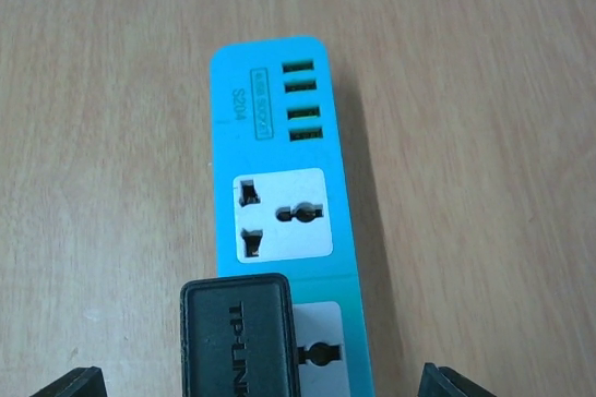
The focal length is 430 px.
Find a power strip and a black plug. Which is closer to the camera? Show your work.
Power strip: pixel (279, 188), depth ≈ 15.8 cm
Black plug: pixel (241, 388), depth ≈ 9.2 cm
Compare the depths: 9.2 < 15.8
Closer: black plug
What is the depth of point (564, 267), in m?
0.170
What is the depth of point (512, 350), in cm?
16.3
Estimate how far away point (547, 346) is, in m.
0.162
